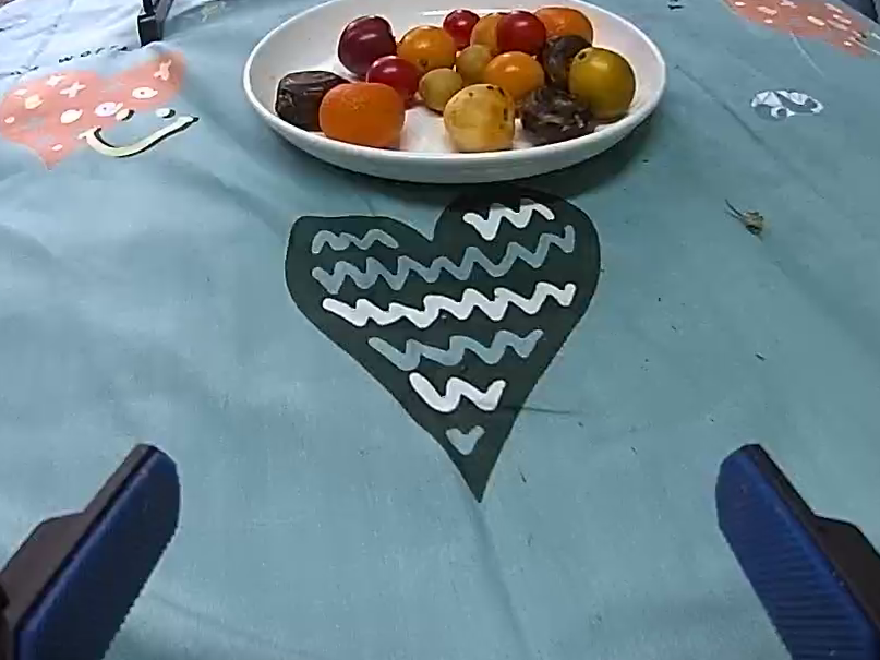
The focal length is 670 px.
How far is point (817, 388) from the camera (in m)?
0.235
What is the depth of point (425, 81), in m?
0.379
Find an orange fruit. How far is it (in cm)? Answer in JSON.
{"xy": [363, 115], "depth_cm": 33.5}
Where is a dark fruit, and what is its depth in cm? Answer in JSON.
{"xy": [302, 90], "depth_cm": 36.1}
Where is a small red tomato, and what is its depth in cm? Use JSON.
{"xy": [393, 70], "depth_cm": 37.9}
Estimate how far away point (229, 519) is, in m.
0.209
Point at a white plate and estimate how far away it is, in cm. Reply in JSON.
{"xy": [309, 36], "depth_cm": 44.5}
